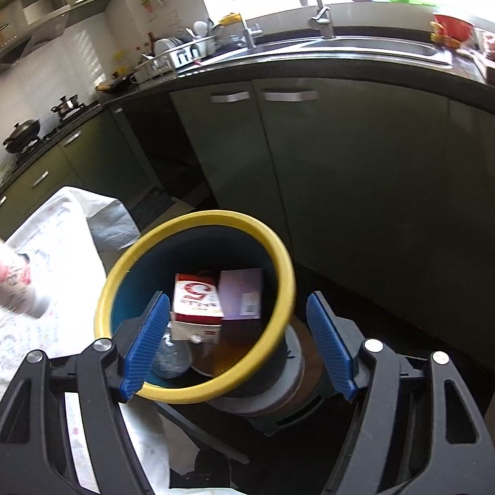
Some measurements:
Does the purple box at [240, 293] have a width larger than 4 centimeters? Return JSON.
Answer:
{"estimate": true}
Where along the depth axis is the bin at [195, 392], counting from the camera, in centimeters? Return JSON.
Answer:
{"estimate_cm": 16.5}
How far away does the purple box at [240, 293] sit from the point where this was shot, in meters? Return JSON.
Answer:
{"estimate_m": 0.290}
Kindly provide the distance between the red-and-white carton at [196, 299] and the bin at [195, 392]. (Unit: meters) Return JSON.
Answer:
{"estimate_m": 0.121}
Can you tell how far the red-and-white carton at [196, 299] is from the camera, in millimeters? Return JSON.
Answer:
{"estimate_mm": 275}
